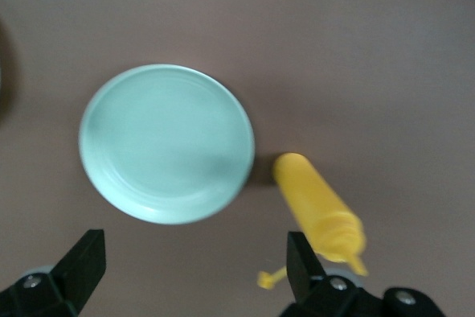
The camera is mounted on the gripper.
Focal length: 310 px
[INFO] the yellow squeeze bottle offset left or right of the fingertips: 103 mm right
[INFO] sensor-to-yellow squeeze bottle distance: 286 mm
